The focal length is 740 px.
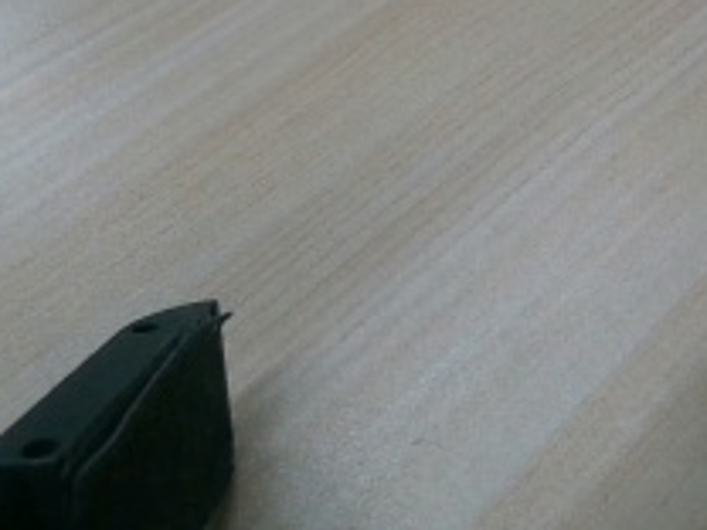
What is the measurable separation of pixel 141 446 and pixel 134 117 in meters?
0.084

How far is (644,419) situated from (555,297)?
2.3 centimetres

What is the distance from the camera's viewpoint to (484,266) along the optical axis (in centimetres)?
11.7

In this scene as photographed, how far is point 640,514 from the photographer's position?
0.095m

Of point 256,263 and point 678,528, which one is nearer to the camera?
point 678,528

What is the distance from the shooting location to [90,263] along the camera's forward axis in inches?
4.93

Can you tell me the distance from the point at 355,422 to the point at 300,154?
5.0 cm

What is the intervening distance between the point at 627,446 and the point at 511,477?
0.017 metres

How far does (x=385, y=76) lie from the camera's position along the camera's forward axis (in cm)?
14.0

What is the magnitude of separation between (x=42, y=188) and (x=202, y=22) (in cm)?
4.5

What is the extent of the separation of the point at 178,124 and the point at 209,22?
0.085ft

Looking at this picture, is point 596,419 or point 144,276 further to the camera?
point 144,276

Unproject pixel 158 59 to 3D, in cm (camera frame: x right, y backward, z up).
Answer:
(-3.6, -14.8, 3.9)

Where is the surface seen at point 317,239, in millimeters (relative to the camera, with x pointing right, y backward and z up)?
(-5, -123, 4)

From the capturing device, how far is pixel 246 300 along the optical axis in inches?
4.66

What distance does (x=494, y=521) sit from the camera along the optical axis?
0.317 feet

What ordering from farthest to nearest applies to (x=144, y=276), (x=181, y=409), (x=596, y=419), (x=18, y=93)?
(x=18, y=93) → (x=144, y=276) → (x=596, y=419) → (x=181, y=409)

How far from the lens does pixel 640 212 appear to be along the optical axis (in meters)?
0.119

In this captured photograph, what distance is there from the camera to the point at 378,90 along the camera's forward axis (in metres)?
0.139

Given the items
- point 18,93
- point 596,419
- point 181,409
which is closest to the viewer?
point 181,409

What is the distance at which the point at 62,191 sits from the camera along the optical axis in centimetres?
13.3

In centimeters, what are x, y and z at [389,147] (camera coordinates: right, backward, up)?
(0.7, -13.1, 2.1)

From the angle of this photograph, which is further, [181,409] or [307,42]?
[307,42]
